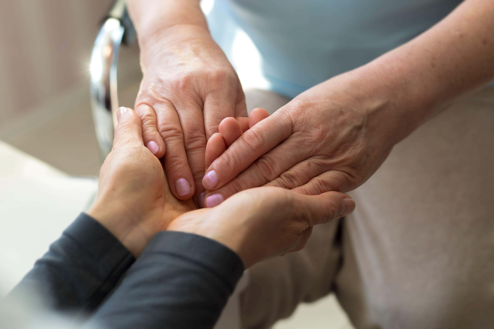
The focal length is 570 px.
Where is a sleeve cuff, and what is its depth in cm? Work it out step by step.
Pixel: (200, 253)
Opposite edges: (153, 237), (242, 270)
Span in the image = sqrt((242 - 153)**2 + (270 - 237)**2) = 95 px
Physical span ~ 8.0 cm
Distance = focal length * physical span / span in the image = 570 * 8.0 / 95 = 48.0 cm
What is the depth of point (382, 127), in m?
0.649
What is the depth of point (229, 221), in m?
0.503
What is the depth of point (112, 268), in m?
0.500
